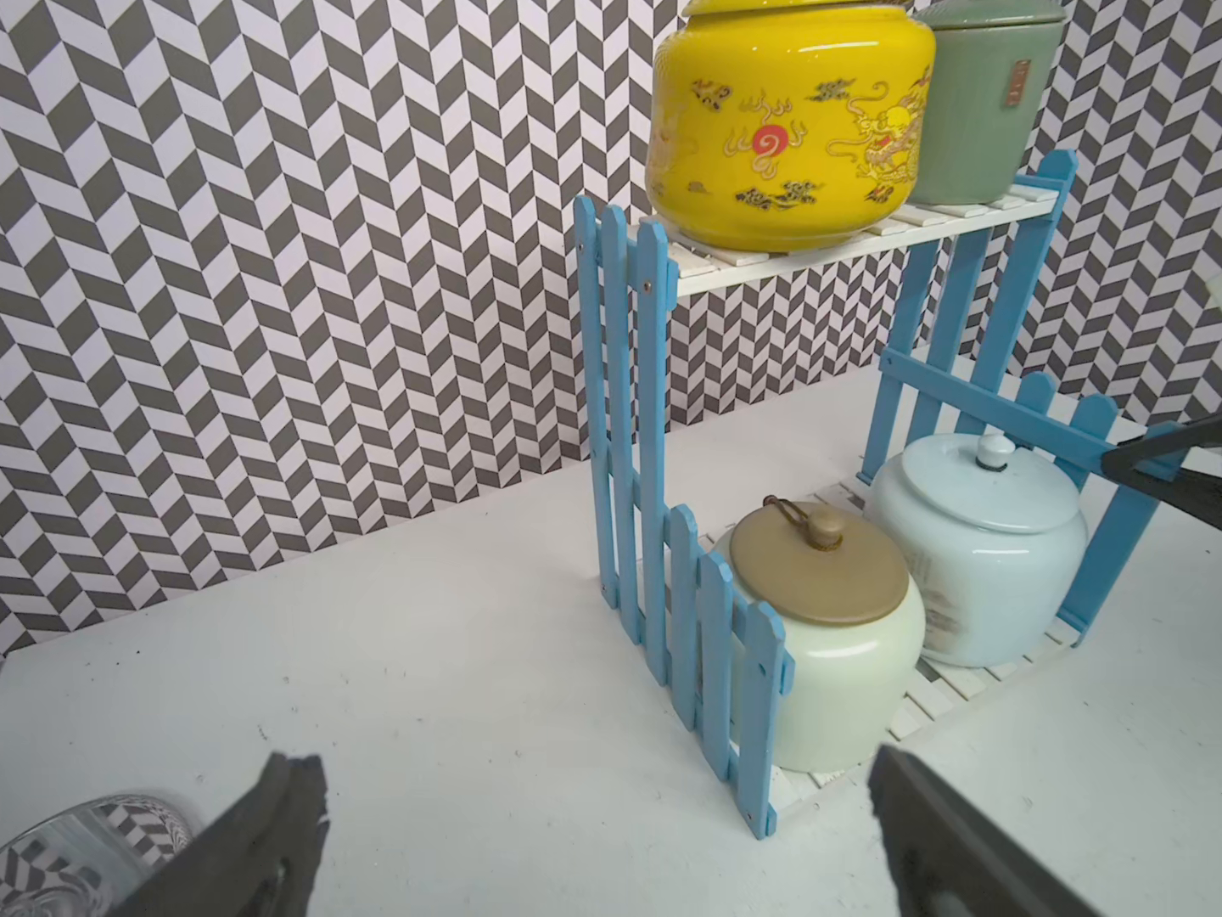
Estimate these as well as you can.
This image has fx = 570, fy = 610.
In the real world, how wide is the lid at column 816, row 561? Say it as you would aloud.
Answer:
seven centimetres
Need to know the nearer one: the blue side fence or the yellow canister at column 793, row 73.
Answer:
the yellow canister
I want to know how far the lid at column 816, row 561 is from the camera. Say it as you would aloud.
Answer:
thirty-three centimetres
